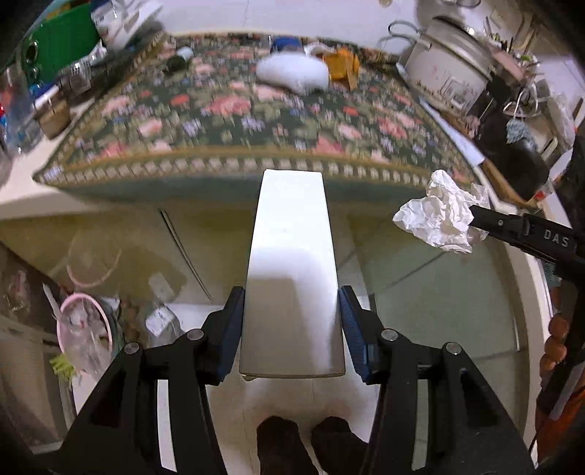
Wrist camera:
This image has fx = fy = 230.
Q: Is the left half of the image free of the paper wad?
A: Yes.
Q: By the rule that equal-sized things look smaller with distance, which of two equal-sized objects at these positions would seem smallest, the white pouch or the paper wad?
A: The white pouch.
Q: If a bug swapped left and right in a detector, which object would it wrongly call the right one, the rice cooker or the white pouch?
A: The white pouch.
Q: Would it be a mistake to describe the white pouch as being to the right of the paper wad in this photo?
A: Yes.
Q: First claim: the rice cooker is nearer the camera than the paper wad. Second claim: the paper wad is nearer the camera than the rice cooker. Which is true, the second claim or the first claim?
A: The second claim.
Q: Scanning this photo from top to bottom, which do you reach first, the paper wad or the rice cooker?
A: The rice cooker.
